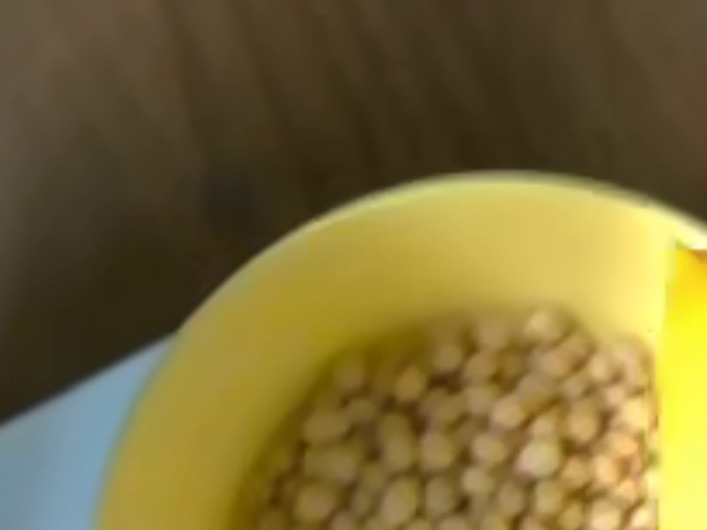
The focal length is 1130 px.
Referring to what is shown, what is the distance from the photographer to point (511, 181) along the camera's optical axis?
0.176 metres

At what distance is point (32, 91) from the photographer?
28.4cm

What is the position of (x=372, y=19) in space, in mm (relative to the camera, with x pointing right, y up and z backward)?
(6, 58, -282)

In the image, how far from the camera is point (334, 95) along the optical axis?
0.909ft

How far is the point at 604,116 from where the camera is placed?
0.882ft

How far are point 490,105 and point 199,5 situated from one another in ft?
0.234

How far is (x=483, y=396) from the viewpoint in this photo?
0.200m

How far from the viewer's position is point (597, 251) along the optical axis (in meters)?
0.184

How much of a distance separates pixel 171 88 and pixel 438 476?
0.414ft

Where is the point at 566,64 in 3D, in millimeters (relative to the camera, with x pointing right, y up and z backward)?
(52, 49, -274)

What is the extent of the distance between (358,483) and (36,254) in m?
0.109

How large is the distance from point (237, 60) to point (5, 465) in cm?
10.6

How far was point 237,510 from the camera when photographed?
19.6 centimetres

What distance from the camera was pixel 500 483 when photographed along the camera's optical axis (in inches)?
7.71

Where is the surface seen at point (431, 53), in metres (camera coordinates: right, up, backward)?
(0.020, 0.050, -0.278)

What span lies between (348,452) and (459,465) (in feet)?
0.063

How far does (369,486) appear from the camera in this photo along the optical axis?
0.644 feet
